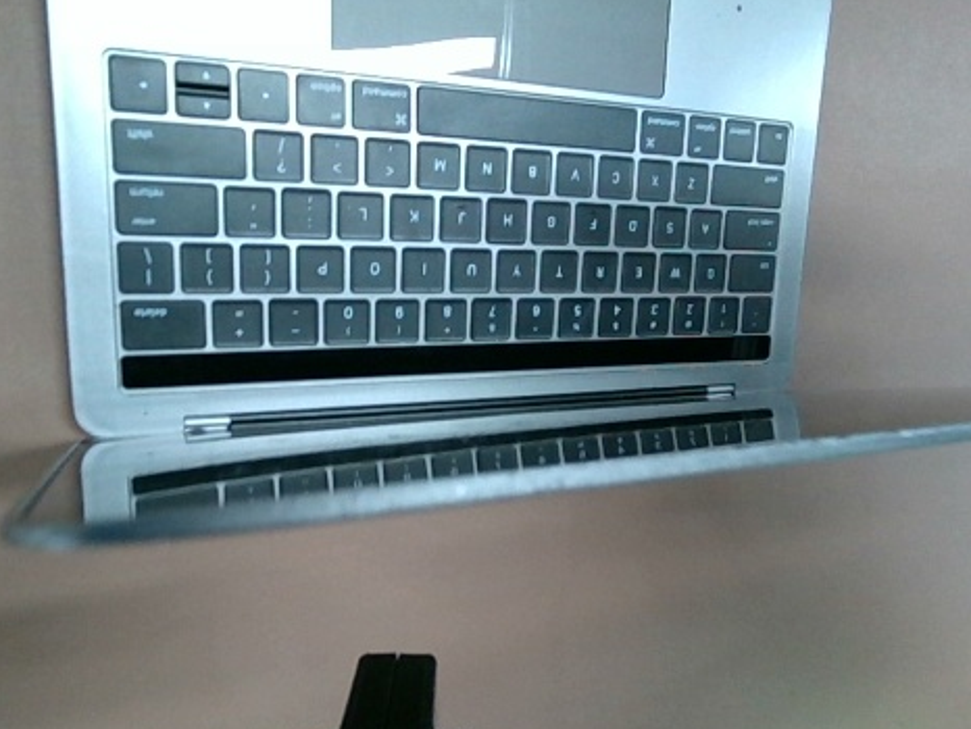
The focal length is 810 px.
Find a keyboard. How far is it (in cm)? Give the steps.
Pixel: (346, 219)
Endpoints: (449, 86), (449, 367)
Apparent size = 367 - 86 = 281 px
True size ≈ 10.0 cm
Depth = focal length * true size / apparent size = 810 * 10.0 / 281 = 28.8 cm
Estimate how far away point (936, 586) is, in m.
0.47
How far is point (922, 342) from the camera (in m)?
0.41
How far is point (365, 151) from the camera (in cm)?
27.4
